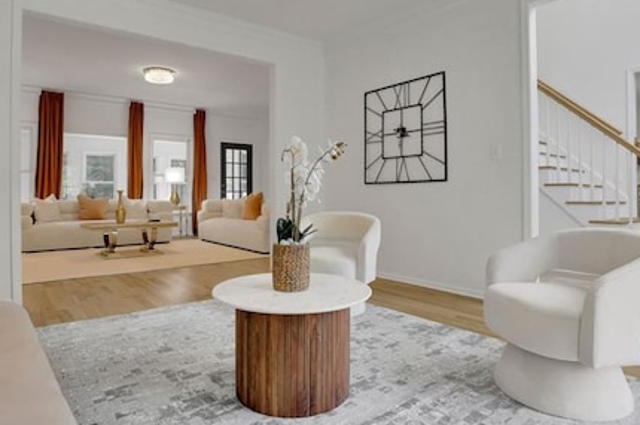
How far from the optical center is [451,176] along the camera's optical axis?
12.2 ft

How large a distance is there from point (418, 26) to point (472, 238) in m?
2.04

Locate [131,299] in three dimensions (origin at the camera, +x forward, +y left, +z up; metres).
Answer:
(3.50, 1.57, -0.71)

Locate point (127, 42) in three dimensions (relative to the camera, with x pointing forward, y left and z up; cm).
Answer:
(474, 226, 200)

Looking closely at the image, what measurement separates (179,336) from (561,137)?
15.5 feet

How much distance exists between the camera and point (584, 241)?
7.10 feet

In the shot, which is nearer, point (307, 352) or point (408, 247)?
point (307, 352)

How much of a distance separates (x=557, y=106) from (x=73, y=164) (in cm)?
774

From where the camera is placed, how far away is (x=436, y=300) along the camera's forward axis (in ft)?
11.4

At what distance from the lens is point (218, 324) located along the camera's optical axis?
2.83 metres

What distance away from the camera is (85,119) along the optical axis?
7.43 metres

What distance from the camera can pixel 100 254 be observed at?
230 inches

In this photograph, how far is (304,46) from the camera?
15.6 feet

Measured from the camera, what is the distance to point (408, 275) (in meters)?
4.12

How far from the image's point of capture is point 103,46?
193 inches

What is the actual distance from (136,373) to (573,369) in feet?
6.41

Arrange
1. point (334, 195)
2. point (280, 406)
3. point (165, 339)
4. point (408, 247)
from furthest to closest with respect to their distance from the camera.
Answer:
1. point (334, 195)
2. point (408, 247)
3. point (165, 339)
4. point (280, 406)

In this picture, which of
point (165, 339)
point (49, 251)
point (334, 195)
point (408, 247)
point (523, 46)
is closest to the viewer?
point (165, 339)

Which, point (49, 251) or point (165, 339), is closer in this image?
point (165, 339)

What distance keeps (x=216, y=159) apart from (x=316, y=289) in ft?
25.2

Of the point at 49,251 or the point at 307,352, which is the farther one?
the point at 49,251

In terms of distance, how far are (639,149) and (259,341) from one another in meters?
4.24

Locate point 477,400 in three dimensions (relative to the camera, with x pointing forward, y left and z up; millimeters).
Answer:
(1864, -671, -801)
